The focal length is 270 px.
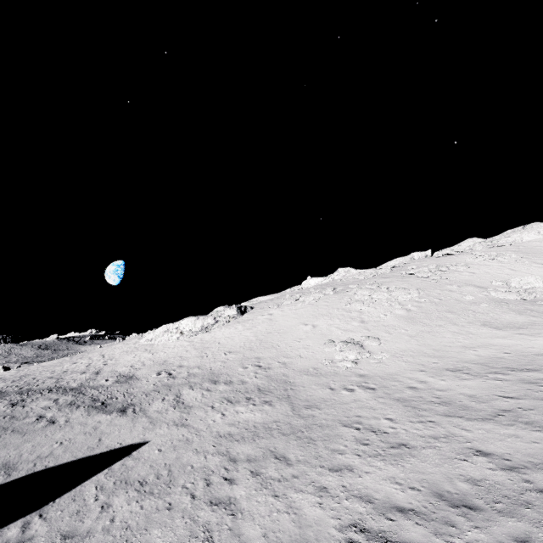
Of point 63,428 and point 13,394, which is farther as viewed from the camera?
point 13,394

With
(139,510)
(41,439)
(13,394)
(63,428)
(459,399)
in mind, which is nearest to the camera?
(139,510)

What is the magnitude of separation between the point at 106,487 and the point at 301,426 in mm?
7911

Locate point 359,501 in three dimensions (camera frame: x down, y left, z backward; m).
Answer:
(6.63, -2.54, -7.84)

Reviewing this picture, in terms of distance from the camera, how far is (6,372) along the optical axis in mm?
39156

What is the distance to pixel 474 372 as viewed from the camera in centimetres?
1500

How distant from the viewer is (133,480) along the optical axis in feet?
33.2

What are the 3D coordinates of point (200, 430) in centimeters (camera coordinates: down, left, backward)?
(784, 349, -1338)

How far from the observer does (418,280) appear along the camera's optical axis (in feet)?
112

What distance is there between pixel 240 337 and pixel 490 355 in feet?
70.5

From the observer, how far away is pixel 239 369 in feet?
69.8

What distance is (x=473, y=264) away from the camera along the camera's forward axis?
124ft

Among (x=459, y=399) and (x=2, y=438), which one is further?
(x=2, y=438)

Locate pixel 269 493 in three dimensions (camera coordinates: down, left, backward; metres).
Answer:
(7.11, 0.07, -8.70)

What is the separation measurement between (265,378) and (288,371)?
1.71 meters

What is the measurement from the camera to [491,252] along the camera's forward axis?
40.5m

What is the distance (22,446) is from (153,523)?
10039 millimetres

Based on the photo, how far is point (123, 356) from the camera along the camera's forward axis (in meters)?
32.6

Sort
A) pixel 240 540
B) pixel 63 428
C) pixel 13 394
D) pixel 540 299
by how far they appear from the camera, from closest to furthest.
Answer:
pixel 240 540 < pixel 63 428 < pixel 13 394 < pixel 540 299

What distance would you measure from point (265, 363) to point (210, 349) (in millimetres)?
8777

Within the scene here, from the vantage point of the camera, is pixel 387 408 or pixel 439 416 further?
pixel 387 408

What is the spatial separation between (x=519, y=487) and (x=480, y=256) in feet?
137

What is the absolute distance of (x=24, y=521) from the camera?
8625 mm
